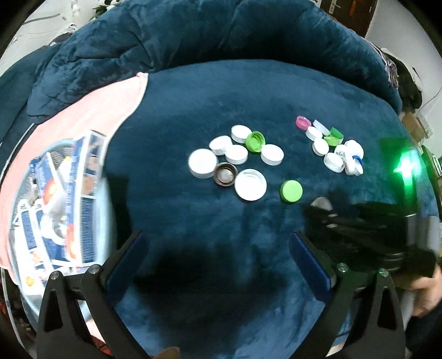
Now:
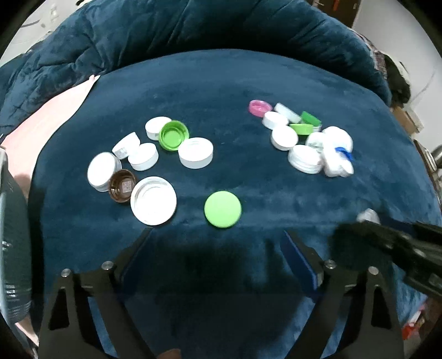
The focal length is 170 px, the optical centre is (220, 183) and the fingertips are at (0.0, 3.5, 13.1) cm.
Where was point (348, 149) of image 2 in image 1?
[360, 157]
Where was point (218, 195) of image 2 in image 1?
[290, 182]
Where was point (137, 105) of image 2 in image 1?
[207, 109]
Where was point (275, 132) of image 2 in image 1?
[315, 143]
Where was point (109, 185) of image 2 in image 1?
[214, 174]
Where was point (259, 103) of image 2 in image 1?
[302, 118]
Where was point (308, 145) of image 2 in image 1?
[336, 153]
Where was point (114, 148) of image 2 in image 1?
[211, 146]
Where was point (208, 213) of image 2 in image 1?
[285, 193]
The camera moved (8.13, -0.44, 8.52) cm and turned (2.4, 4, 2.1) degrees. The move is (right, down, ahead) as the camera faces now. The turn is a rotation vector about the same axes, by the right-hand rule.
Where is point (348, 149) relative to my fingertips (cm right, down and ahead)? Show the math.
Same point in image 1: (360, 157)
Lens distortion: too large to triangulate
Depth by eye ~ 16.6 cm
Right of the camera ~ 16.0 cm
Down from the camera ~ -4.3 cm
Offset = (right, down, depth) - fingertips = (16.0, -4.3, 16.6) - (0.0, 3.5, 13.1) = (16.0, -7.8, 3.5) cm
If I closed now, would that point be between the fingertips? no
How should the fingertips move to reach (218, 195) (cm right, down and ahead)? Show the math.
Same point in image 1: (290, 182)
Lens distortion: too large to triangulate
Depth by eye ~ 14.0 cm
Right of the camera = (x - centre x) * depth / focal length = (218 - 220) * 14.0 / 170 = -0.2 cm
Down from the camera = (y - centre y) * depth / focal length = (195 - 183) * 14.0 / 170 = 1.0 cm
Offset = (right, down, depth) - fingertips = (-0.2, 1.0, 14.0) - (0.0, 3.5, 13.1) = (-0.2, -2.5, 0.9) cm
If I closed now, would that point be between the fingertips? no
